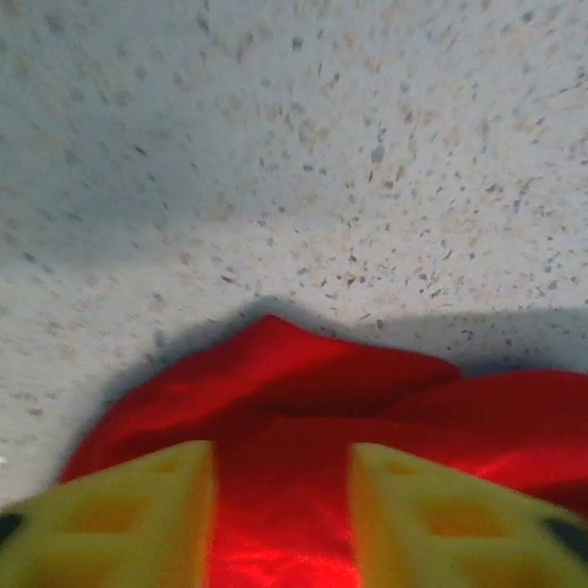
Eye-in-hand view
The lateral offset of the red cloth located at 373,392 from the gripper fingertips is three centimetres to the right.
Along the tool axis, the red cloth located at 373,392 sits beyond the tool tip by five centimetres.
